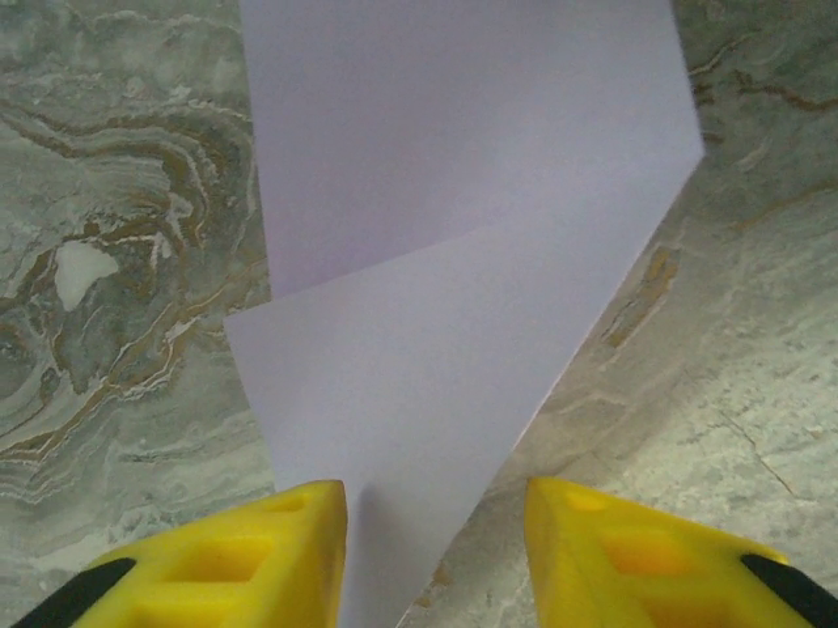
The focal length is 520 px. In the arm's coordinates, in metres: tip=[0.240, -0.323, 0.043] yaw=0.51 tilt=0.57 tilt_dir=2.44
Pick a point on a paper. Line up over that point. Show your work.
Paper: at (397, 376)
Spot straight below the gripper: (456, 477)
Offset right in the picture: about -0.013 m
Offset up in the picture: about 0.023 m
Picture right, in the arm's axes = (cos(yaw), sin(yaw)) = (cos(0.51), sin(0.51)) = (0.873, 0.488)
Picture up, in the arm's axes = (-sin(yaw), cos(yaw)) = (-0.488, 0.873)
Move = offset right * picture right + offset up * picture up = -0.013 * (0.873, 0.488) + 0.023 * (-0.488, 0.873) = (-0.023, 0.014) m
New position = tip + move = (0.240, -0.323) + (-0.023, 0.014) = (0.217, -0.309) m
Distance to move = sqrt((-0.023)^2 + 0.014^2) = 0.027 m
Lined up before the move (within 0.02 m)? 0.027 >= 0.02, so no
